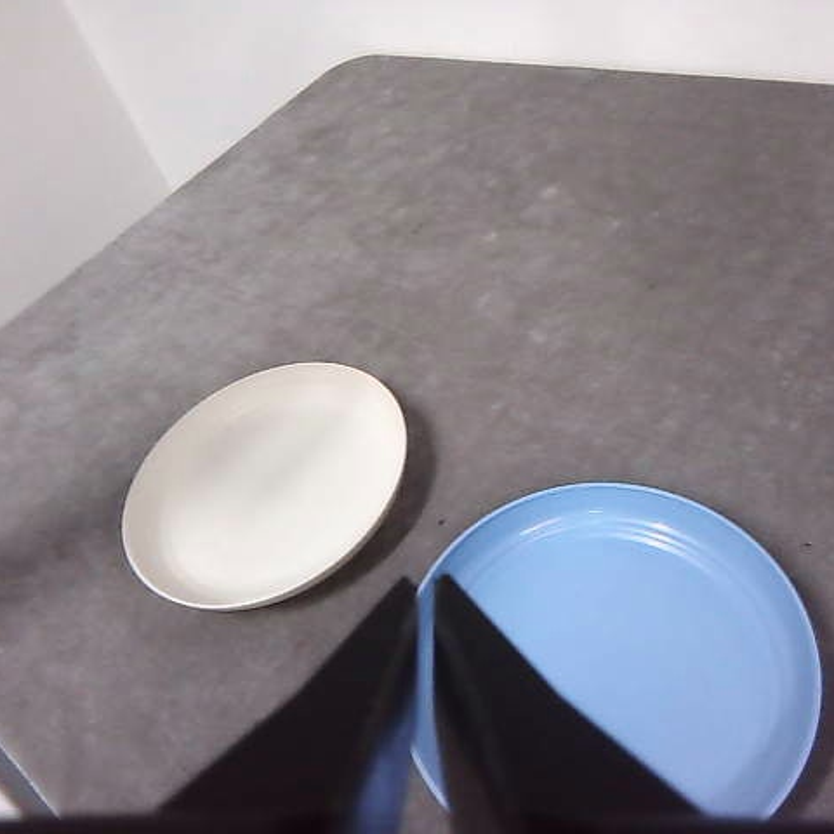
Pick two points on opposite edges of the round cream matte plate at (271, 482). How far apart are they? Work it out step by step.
Real span ≈ 19.9 cm
Edges: (134, 569), (397, 405)
Span in the image = √((397 - 134)² + (569 - 405)²) = 310 px
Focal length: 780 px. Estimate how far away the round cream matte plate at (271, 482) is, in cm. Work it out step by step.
Depth = focal length × real span / span in the image = 780 × 19.9 / 310 = 50.1 cm
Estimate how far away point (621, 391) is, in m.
0.514
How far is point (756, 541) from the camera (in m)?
0.422
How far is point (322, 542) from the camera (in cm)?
49.0
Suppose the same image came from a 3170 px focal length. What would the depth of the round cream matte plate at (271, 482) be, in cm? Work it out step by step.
Depth = focal length × real span / span in the image = 3170 × 19.9 / 310 = 203.5 cm
